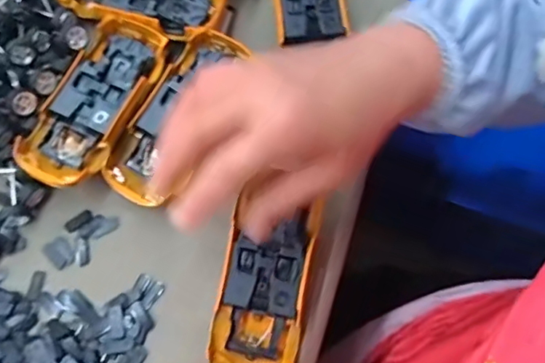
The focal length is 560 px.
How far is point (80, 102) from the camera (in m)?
0.385
